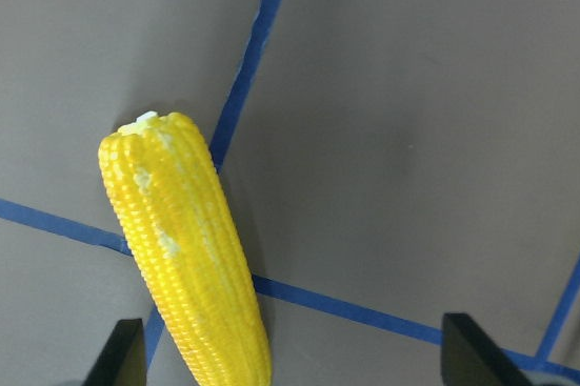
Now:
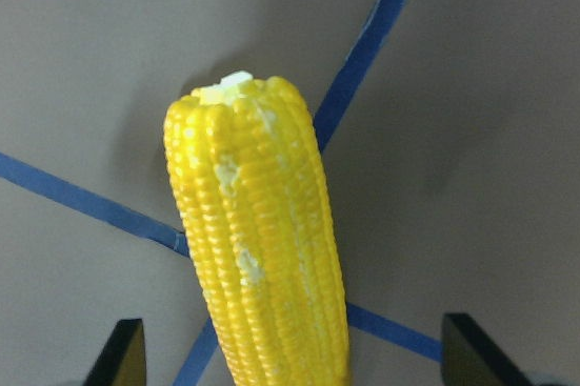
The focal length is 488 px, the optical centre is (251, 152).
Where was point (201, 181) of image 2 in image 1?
[126, 187]
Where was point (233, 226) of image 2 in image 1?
[152, 216]
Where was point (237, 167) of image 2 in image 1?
[149, 175]
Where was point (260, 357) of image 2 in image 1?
[186, 311]
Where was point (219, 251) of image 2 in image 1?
[145, 236]
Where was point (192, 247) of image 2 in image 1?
[128, 240]
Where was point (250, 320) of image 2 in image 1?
[174, 284]
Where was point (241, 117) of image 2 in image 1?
[147, 140]
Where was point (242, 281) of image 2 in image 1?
[164, 255]
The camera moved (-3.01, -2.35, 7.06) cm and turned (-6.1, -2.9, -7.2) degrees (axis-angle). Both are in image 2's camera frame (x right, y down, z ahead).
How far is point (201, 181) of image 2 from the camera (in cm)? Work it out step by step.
In image 1: (126, 187)
Lens distortion: small
Corrected for the turn = (126, 187) rotated by (6.1, 2.9, 7.2) degrees = (152, 121)
Disparity in y = 121 - 181 = -60 px
Pixels from centre = 121 - 152 = -31 px
Depth = (focal length × move down - pixels from centre × move ahead) / disparity = (488 × (-2.35) - (-31) × 7.06) / (-60) = (-1146.8 - (-218.86)) / (-60) = -927.94 / (-60) = 15.5 cm
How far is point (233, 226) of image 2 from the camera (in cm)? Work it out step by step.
In image 1: (152, 216)
Lens distortion: small
Corrected for the turn = (152, 216) rotated by (6.1, 2.9, 7.2) degrees = (174, 152)
Disparity in y = 152 - 226 = -74 px
Pixels from centre = 152 - 152 = 0 px
Depth = (focal length × move down - pixels from centre × move ahead) / disparity = (488 × (-2.35) - 0 × 7.06) / (-74) = (-1146.8 - 0) / (-74) = -1146.8 / (-74) = 15.5 cm
